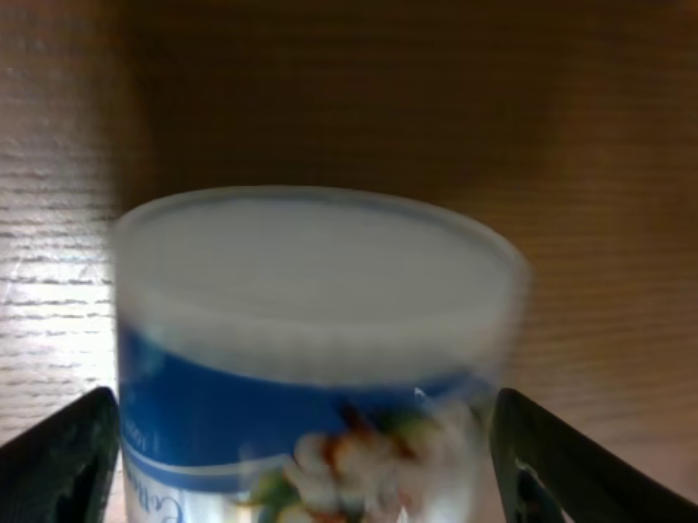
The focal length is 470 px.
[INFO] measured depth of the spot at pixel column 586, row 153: 152 mm
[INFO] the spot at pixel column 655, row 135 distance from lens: 157 mm
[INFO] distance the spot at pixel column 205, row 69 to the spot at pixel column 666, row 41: 132 mm
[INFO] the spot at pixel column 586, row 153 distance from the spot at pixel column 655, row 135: 25 mm
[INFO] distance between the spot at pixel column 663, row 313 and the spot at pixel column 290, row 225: 154 mm
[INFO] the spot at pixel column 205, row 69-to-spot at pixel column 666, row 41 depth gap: 37 mm
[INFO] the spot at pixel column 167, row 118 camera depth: 110 mm
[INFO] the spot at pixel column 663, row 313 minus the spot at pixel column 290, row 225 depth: 66 mm
